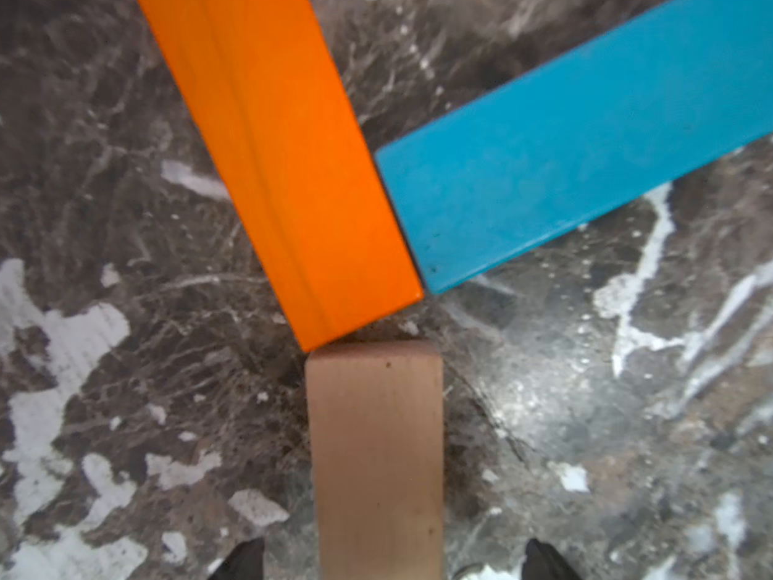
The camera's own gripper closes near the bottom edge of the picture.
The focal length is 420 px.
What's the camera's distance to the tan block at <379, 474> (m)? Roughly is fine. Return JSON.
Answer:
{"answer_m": 0.09}
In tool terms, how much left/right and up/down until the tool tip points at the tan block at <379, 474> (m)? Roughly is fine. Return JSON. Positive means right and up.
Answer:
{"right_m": 0.00, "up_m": 0.02}
